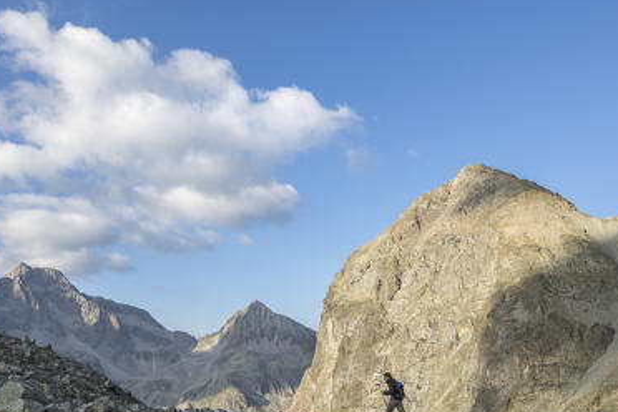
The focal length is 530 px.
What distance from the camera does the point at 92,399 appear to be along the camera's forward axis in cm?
1756

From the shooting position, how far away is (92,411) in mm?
14444

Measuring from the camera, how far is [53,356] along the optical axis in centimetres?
2234

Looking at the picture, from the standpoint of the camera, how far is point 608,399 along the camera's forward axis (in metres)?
78.7

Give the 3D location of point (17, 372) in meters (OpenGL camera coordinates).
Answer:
(-10.56, -6.04, -17.63)

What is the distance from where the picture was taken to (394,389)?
2122 centimetres

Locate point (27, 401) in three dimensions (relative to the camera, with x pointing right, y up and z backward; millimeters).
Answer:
(-7882, -5459, -13623)

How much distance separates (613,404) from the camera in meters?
72.2

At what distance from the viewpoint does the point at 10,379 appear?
51.2ft

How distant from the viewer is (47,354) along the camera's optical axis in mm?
22128

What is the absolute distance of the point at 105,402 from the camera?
14950 mm
